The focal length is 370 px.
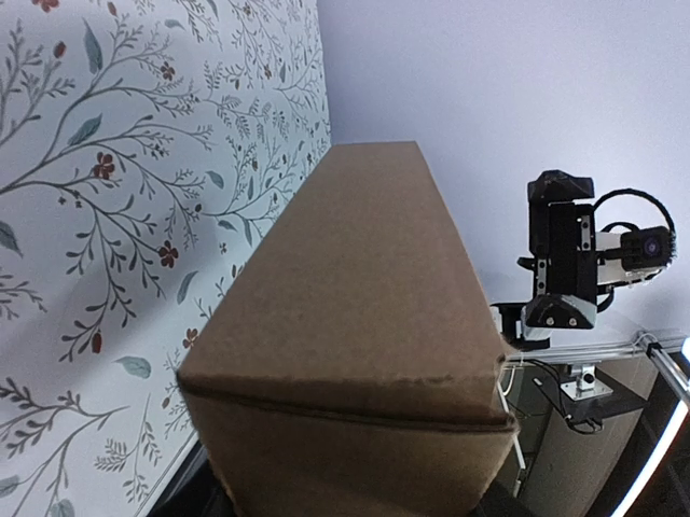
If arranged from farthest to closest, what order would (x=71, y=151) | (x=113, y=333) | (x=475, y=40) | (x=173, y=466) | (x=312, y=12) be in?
(x=475, y=40) > (x=312, y=12) > (x=173, y=466) > (x=113, y=333) > (x=71, y=151)

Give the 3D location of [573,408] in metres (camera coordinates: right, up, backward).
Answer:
(0.522, -0.351, -0.666)

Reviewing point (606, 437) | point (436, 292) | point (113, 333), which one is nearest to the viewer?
point (436, 292)

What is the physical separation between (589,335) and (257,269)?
91.1cm

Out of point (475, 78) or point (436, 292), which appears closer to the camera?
point (436, 292)

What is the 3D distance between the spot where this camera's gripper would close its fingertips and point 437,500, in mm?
44

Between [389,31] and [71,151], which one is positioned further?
[389,31]

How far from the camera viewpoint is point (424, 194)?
108 mm

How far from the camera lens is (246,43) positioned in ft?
1.027

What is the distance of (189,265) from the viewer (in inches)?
9.43

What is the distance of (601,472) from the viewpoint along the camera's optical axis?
8.265ft

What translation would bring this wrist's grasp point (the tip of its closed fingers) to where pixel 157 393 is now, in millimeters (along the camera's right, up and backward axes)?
(-114, -34, -104)

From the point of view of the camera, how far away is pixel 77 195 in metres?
0.145

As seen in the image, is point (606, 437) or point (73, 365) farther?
point (606, 437)

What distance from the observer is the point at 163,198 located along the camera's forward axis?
213mm

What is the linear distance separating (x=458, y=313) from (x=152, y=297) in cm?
19.8

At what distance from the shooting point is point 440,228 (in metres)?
0.084

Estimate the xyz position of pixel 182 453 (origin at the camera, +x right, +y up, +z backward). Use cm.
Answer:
(-10.9, -13.8, -21.0)

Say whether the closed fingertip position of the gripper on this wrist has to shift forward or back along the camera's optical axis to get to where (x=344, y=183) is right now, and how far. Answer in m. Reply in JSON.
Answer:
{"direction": "forward", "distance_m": 0.026}

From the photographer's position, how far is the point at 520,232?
0.677m

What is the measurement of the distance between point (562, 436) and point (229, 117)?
4.754 m

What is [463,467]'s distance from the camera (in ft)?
0.158

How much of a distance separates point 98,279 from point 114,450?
0.094 m

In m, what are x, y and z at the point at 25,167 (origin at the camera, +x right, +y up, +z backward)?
(-0.136, 0.037, -0.115)

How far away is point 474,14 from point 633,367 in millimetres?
3014

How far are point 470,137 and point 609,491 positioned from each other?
3853 mm

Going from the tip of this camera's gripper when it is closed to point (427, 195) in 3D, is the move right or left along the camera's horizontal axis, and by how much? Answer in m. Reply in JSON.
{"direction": "right", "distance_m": 0.025}
